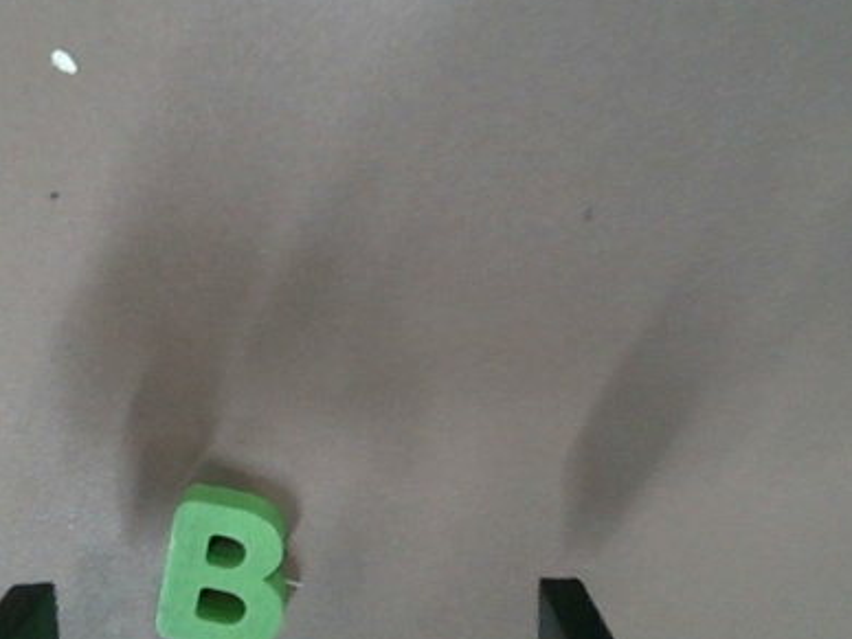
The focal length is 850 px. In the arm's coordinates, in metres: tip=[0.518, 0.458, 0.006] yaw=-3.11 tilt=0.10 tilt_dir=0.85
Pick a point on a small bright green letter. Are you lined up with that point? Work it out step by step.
Small bright green letter: pixel (225, 587)
Going straight down, the gripper lands at: (304, 569)
Gap right in the picture ≈ -0.015 m
Gap up in the picture ≈ 0.000 m
Picture right, in the arm's axes = (cos(yaw), sin(yaw)) = (cos(-3.11), sin(-3.11)) = (-1.000, -0.032)
Picture up, in the arm's axes = (-sin(yaw), cos(yaw)) = (0.032, -1.000)
Move = gap right * picture right + gap up * picture up = -0.015 * (-1.000, -0.032) + 0.000 * (0.032, -1.000) = (0.015, 0.000) m
New position = tip + move = (0.518, 0.458) + (0.015, 0.000) = (0.533, 0.458) m
Distance to move = sqrt(0.015^2 + 0.000^2) = 0.015 m
Lined up (within 0.02 m)? 0.015 < 0.02, so yes
